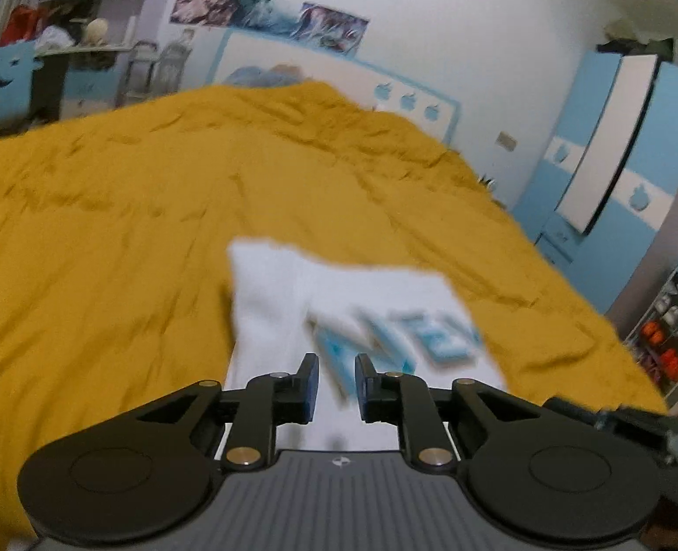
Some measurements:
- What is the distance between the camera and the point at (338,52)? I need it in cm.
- 157.2 cm.
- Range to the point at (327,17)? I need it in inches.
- 57.1 in.
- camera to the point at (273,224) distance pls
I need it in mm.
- 442 mm.
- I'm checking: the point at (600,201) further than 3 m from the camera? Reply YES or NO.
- NO.
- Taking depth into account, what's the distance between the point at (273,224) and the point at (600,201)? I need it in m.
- 1.876 m.
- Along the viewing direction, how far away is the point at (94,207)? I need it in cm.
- 32.0 cm.
